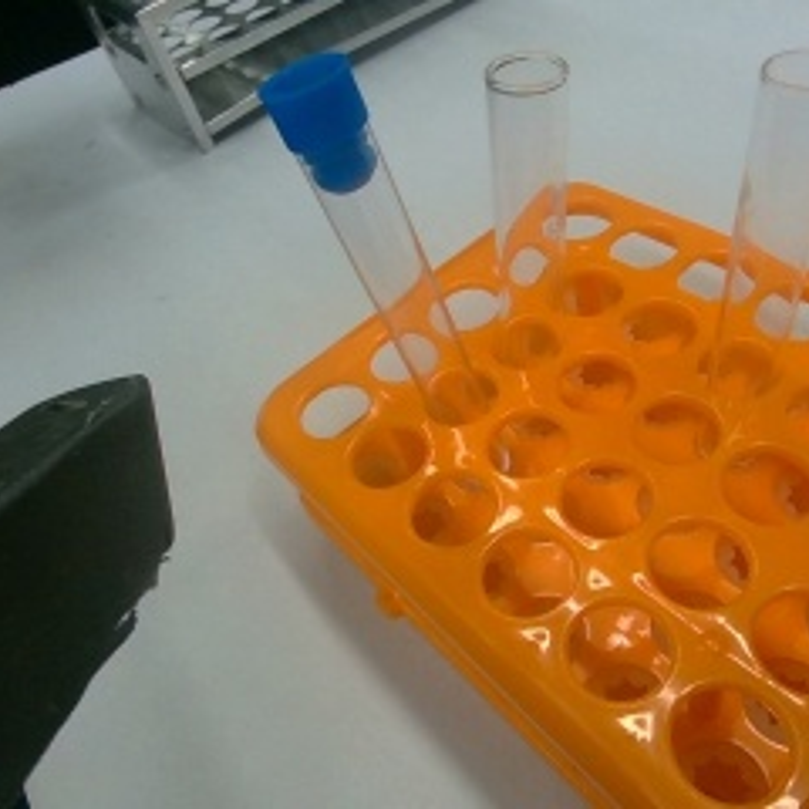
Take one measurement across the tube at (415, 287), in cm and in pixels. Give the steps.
True span ≈ 8.4 cm
Opposite edges: (295, 62), (482, 413)
Span in the image = sqrt((482 - 295)^2 + (413 - 62)^2) = 398 px
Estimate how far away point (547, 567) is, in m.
0.144
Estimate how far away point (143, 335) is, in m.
0.295
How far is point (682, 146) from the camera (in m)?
0.310
